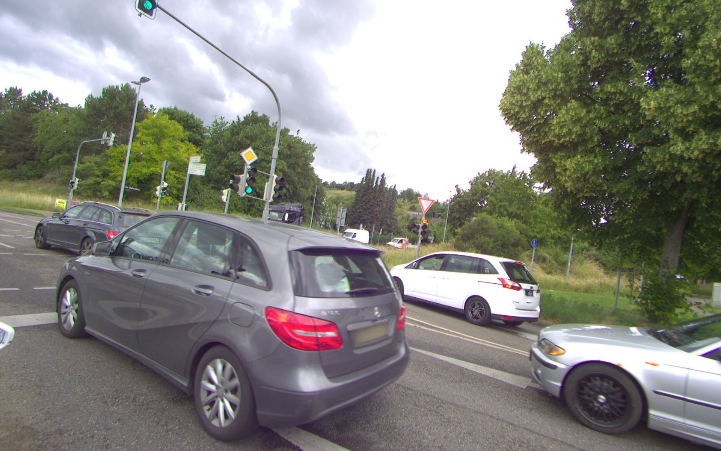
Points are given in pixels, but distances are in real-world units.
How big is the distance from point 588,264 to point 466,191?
1855 cm

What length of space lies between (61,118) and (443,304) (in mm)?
58671

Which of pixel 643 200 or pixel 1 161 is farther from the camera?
pixel 1 161

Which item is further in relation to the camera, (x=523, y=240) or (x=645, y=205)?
(x=523, y=240)

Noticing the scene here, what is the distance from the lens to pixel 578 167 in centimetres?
928

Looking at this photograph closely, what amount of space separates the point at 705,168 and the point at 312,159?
6015 cm

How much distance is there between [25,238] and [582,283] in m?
28.9

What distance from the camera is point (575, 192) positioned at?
9.82m

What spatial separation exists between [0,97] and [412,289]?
95.4m

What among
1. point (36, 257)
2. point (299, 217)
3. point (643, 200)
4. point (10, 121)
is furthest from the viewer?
point (10, 121)

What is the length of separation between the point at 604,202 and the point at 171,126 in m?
51.6

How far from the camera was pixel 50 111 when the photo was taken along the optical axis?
157 ft

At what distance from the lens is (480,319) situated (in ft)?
28.0

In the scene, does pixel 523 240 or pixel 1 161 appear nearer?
pixel 523 240

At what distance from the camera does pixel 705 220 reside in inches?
350

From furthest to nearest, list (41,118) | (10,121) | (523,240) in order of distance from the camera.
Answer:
(10,121) > (41,118) > (523,240)

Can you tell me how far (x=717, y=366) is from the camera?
3.26m

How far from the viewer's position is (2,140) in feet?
185

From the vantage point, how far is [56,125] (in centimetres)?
4958

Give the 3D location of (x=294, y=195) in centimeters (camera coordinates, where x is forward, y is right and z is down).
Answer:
(6275, -1150, -652)

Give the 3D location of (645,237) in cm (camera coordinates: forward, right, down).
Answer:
(1078, 825, 6)

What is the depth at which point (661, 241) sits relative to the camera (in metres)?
11.1

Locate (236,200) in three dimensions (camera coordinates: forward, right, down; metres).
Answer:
(54.14, -18.33, -4.98)
